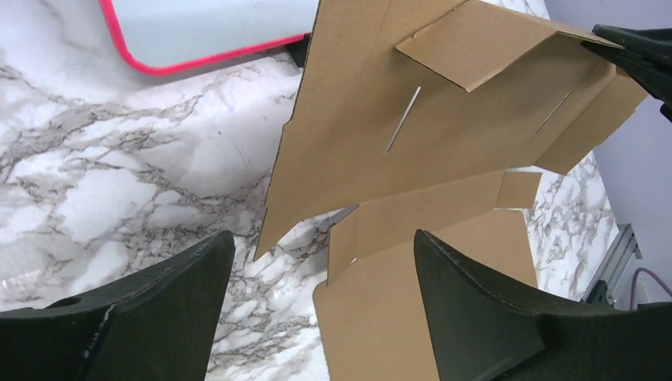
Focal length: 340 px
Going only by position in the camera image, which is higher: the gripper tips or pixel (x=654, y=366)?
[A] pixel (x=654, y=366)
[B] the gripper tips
B
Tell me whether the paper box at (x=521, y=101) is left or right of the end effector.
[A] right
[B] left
A
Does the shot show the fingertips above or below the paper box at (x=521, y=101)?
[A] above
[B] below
B
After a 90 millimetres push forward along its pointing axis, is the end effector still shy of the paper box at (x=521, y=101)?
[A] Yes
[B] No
A
